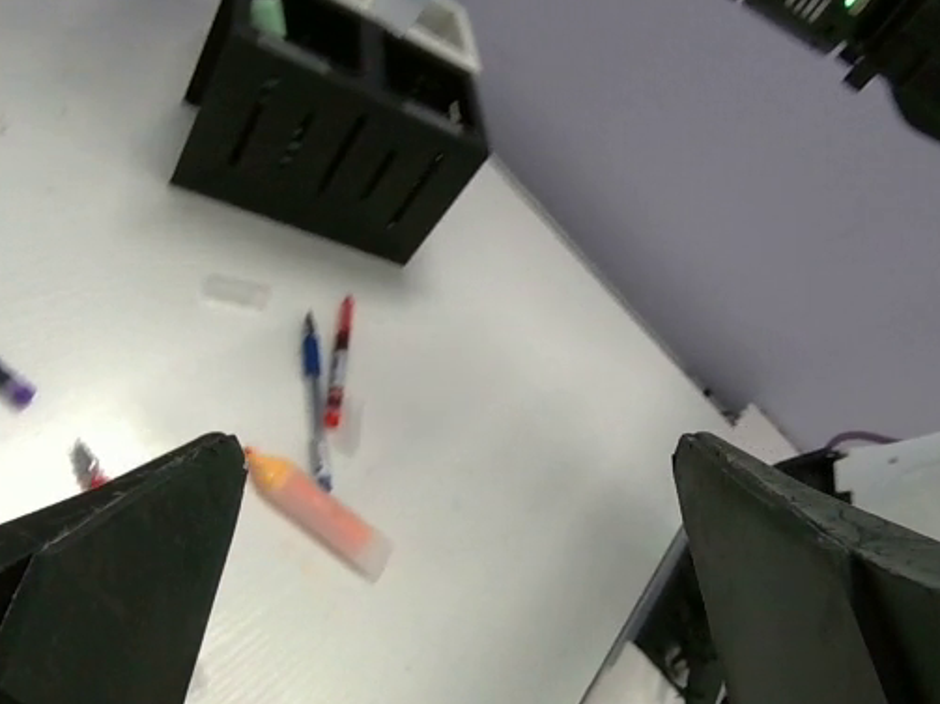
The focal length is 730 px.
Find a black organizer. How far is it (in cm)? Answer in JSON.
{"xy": [337, 131], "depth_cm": 48.4}
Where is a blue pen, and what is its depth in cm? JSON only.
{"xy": [313, 361], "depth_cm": 47.5}
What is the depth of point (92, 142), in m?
0.483
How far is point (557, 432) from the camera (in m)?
0.590
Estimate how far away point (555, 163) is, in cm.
81.8
